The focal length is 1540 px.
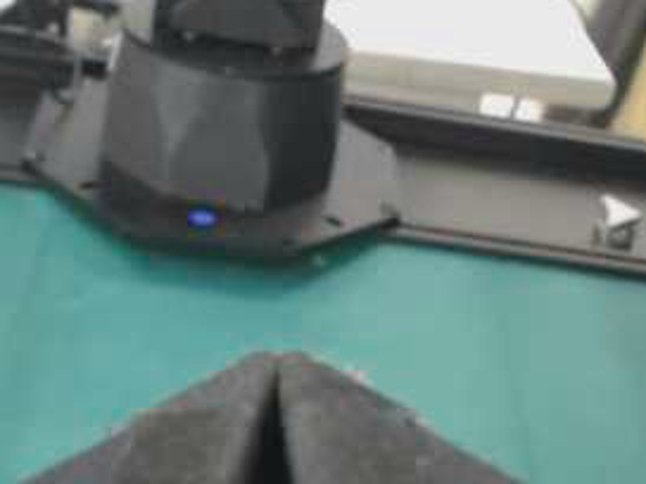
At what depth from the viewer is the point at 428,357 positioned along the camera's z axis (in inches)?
28.37

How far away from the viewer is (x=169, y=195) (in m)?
0.765

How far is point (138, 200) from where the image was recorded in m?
0.760

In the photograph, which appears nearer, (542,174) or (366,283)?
(366,283)

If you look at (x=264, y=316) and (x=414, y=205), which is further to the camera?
(x=414, y=205)

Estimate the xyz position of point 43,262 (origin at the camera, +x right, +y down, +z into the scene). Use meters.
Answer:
(-0.133, 0.010, 0.734)

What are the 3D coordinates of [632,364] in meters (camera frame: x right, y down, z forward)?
(0.150, 0.059, 0.749)

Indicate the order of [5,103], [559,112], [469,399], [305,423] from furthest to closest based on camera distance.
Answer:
[559,112] > [5,103] > [469,399] > [305,423]

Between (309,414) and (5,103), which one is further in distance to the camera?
(5,103)

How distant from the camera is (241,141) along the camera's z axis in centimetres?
75.2

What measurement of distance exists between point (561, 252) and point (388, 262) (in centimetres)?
9.6

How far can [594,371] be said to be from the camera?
73.8 centimetres

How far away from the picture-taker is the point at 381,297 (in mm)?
763

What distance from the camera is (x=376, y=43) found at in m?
1.190

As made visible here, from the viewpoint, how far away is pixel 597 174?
0.924 meters

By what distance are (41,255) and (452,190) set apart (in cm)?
24.6

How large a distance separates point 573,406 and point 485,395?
4.2cm

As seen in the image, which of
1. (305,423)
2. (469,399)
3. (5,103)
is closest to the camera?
(305,423)

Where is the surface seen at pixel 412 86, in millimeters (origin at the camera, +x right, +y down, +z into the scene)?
(70, -122, 1227)

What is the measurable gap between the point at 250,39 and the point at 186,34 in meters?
0.032

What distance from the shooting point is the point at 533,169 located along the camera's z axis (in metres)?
0.910

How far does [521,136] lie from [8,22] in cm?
34.6

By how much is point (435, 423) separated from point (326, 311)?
9.3 centimetres
